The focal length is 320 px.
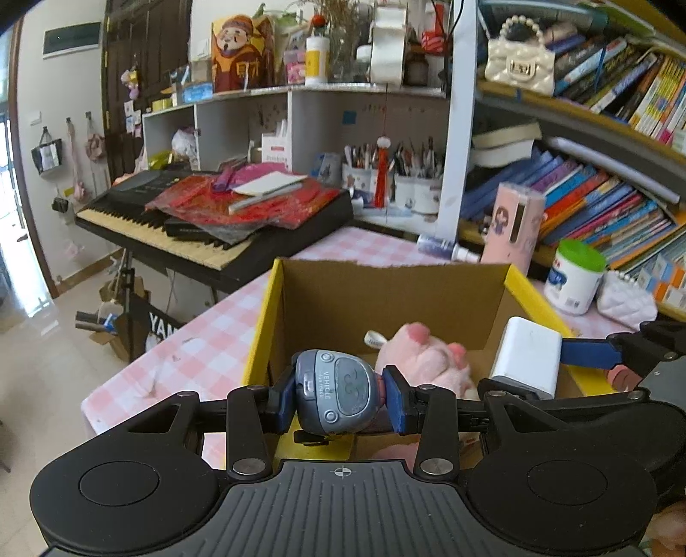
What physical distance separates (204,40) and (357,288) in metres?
1.345

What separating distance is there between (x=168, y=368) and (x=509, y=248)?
49.0cm

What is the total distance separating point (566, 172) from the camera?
0.467m

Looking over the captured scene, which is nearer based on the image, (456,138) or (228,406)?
(228,406)

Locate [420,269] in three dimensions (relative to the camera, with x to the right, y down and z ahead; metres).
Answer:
(0.070, -0.024, 0.291)

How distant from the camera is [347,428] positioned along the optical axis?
0.386 ft

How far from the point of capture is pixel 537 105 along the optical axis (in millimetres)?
427

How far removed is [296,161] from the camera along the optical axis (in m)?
0.747

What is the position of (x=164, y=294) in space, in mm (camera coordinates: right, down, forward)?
(-919, -3, 1454)

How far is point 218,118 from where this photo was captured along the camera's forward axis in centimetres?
88.2

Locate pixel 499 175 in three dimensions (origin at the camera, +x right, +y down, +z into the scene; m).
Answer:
(0.303, -0.235, 0.545)

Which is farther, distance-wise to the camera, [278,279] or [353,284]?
[353,284]

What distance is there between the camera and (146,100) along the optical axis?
1.243 metres

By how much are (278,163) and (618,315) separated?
82.0cm

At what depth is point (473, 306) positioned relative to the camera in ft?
1.033

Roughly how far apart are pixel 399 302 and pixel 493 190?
16.18 inches

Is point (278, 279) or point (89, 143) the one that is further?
point (89, 143)

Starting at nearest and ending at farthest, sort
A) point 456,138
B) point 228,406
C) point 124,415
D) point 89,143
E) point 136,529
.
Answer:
point 136,529, point 228,406, point 124,415, point 456,138, point 89,143

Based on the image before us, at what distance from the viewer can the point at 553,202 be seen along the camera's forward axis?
1.656 feet

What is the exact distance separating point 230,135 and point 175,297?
66.0cm

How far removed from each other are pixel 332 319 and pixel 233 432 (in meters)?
0.241

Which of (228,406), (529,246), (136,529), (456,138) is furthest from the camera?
(456,138)

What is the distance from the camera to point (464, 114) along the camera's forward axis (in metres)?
0.445
